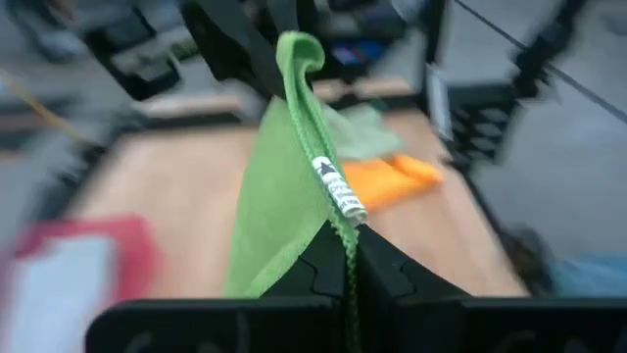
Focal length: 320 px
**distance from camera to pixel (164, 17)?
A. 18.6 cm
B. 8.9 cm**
A

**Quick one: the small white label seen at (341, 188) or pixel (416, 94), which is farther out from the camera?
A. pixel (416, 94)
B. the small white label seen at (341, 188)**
A

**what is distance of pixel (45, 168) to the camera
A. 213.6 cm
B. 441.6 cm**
A

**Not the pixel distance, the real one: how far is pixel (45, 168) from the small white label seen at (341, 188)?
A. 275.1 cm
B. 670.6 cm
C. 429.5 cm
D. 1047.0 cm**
A

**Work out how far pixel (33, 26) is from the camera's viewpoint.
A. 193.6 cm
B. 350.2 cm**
B

